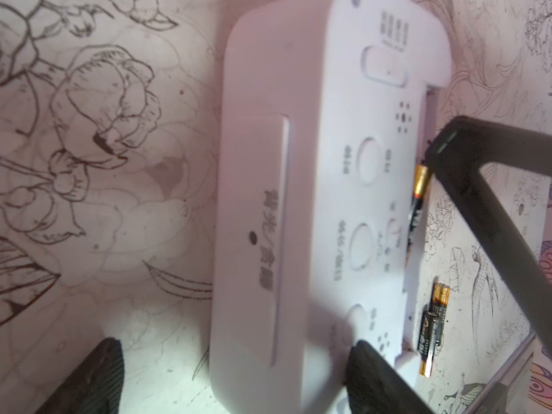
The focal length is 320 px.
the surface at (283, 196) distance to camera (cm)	9
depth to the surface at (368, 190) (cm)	10
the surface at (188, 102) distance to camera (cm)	10
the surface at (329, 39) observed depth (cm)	8
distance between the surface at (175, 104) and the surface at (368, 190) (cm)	6
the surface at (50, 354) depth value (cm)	9
